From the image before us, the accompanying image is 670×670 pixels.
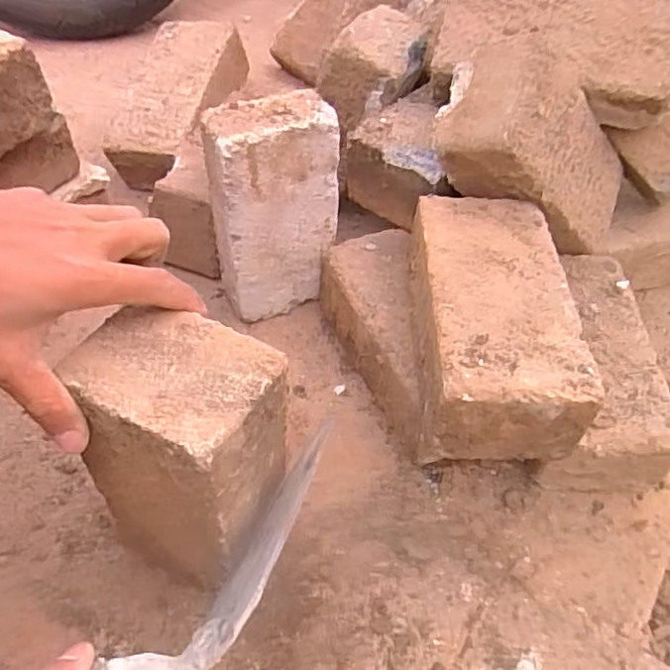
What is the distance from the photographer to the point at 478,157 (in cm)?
47.6

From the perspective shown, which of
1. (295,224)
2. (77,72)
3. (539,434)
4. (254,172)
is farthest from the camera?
(77,72)

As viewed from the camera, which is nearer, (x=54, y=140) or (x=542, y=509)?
(x=542, y=509)

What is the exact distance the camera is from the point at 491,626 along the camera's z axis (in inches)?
17.40

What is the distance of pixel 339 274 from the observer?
0.568 meters

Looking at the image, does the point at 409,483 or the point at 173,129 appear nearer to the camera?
the point at 409,483

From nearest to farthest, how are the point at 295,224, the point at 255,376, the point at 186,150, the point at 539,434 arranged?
the point at 255,376 < the point at 539,434 < the point at 295,224 < the point at 186,150

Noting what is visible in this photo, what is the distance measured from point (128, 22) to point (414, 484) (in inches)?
37.70

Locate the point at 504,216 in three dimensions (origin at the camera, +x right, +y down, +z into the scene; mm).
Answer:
(137, -95, 495)

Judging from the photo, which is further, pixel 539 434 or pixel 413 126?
pixel 413 126

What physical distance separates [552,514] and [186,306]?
0.344 metres

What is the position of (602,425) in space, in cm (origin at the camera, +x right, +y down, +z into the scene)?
(20.2, 6.8, 46.4)

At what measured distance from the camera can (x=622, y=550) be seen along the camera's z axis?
486mm

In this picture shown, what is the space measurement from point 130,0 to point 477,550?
1.029m

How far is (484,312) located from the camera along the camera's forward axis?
42.3 centimetres

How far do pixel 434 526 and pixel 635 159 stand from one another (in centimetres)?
39.2

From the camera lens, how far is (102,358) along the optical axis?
32.4cm

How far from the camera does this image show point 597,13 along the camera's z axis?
0.525 meters

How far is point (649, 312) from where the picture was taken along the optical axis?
656 mm

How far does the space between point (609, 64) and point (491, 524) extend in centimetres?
39.5

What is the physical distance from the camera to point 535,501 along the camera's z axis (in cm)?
50.8

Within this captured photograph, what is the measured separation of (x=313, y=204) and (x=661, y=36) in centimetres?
32.0

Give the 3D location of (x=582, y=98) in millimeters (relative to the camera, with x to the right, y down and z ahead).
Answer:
(207, -198, 515)
